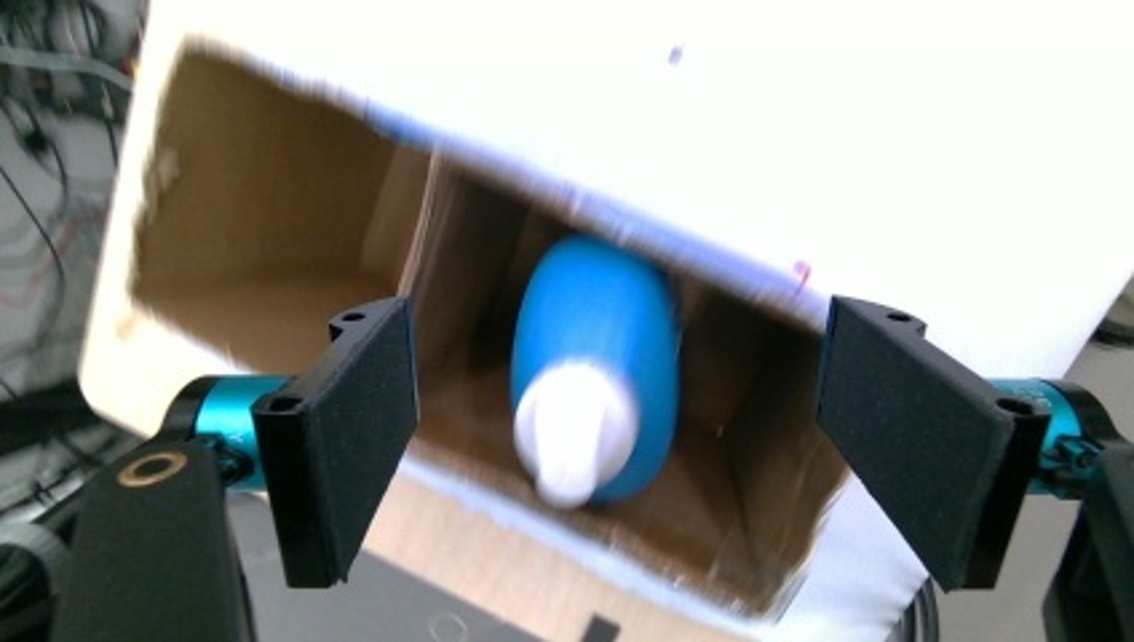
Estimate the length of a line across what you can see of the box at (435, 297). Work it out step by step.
True size ≈ 25.3 cm
Edge pixels: (149, 156), (830, 493)
Apparent size = √((830 − 149)² + (493 − 156)²) = 760 px
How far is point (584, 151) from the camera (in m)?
0.33
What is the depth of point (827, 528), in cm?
34.5
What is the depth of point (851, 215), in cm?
31.0
